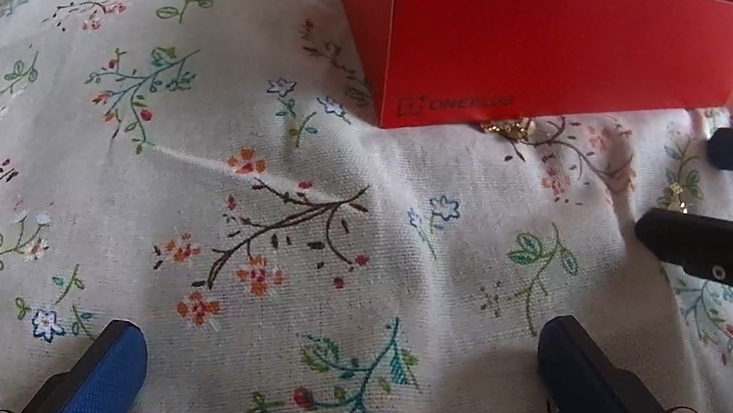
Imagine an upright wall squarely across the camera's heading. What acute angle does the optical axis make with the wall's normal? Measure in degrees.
58°
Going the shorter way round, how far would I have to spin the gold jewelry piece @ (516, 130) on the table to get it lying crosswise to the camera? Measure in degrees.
1°
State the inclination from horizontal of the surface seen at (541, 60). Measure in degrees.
86°
